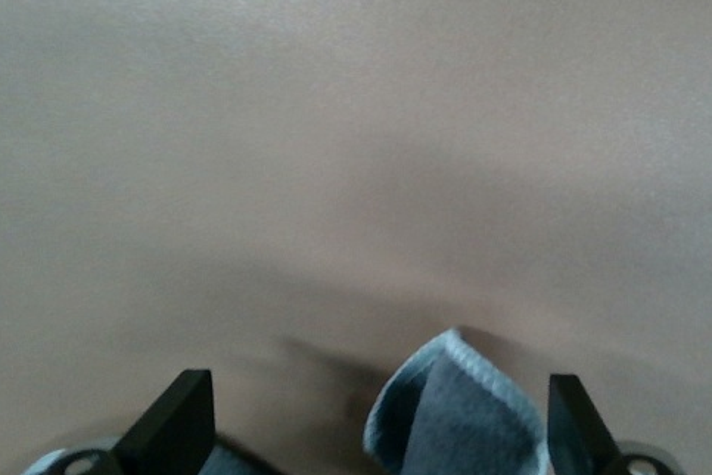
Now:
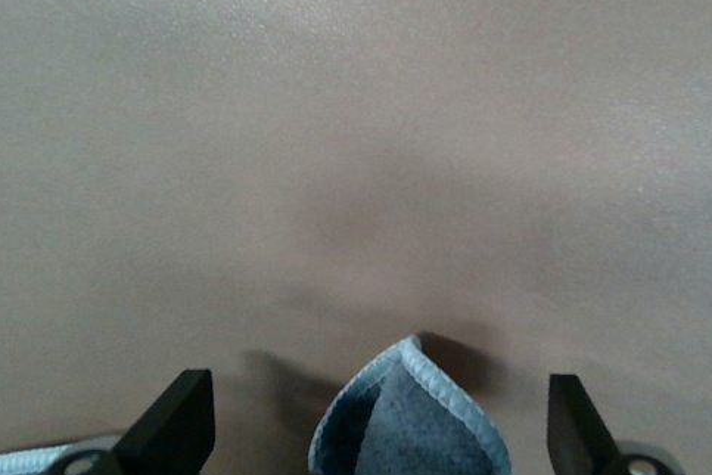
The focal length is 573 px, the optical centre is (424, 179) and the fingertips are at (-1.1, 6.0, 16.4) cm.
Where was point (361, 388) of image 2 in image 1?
[408, 376]
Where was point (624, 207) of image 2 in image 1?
[638, 209]
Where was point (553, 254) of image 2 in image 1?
[576, 254]
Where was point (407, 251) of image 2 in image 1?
[431, 245]
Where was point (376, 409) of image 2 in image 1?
[425, 394]
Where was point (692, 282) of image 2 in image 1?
[699, 275]
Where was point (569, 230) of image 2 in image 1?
[591, 232]
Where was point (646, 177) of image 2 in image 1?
[657, 182]
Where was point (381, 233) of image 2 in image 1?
[404, 228]
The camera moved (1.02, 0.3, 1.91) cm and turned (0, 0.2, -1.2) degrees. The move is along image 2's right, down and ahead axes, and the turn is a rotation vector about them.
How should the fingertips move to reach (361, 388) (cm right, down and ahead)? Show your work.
Match in image 1: (408, 376)
Lens distortion: small
With the camera's turn undone = (408, 376) rotated by (0, -0.2, 1.2) degrees = (402, 376)
Disparity in x = 402 - 361 = 41 px
Pixels from centre = 402 - 424 = -22 px
Depth = (focal length × move right - pixels from centre × move ahead) / disparity = (573 × 1.02 - (-22) × 1.91) / 41 = (584.46 - (-42.02)) / 41 = 626.48 / 41 = 15.3 cm
Right of the camera = (x - centre x) × depth / focal length = (361 - 424) × 15.3 / 573 = -1.7 cm
Down from the camera = (y - centre y) × depth / focal length = (388 - 179) × 15.3 / 573 = 5.6 cm
Offset = (right, down, depth) - fingertips = (-1.7, 5.6, 15.3) - (-1.1, 6.0, 16.4) = (-0.6, -0.4, -1.1) cm
Between the fingers? yes
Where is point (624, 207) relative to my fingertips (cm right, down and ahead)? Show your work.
Match in image 1: (638, 209)
Lens distortion: small, but there's too little parallax to triangulate reliably
Depth by eye ≈ 16.1 cm
Right of the camera = (x - centre x) × depth / focal length = (624 - 424) × 16.1 / 573 = 5.6 cm
Down from the camera = (y - centre y) × depth / focal length = (207 - 179) × 16.1 / 573 = 0.8 cm
Offset = (right, down, depth) - fingertips = (5.6, 0.8, 16.1) - (-1.1, 6.0, 16.4) = (6.7, -5.2, -0.3) cm
Between the fingers? no
